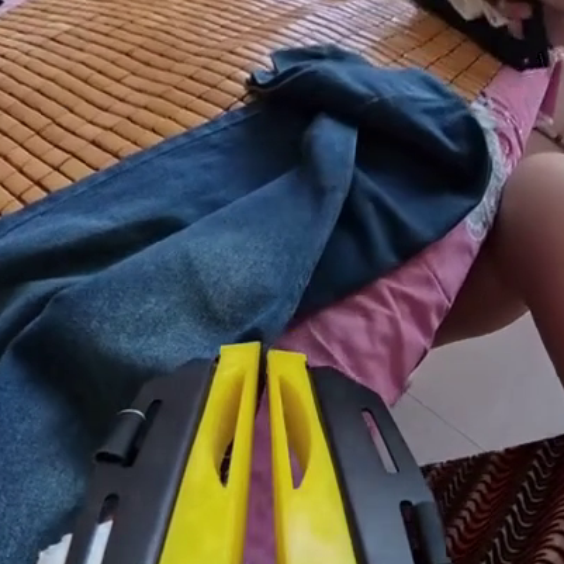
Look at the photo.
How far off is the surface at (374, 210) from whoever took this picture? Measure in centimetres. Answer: 31
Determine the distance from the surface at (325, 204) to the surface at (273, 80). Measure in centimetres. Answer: 18
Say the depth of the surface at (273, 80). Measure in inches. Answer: 15
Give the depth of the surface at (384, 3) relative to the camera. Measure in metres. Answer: 0.59
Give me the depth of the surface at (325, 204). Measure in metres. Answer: 0.28
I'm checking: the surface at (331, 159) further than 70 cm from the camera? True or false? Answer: false
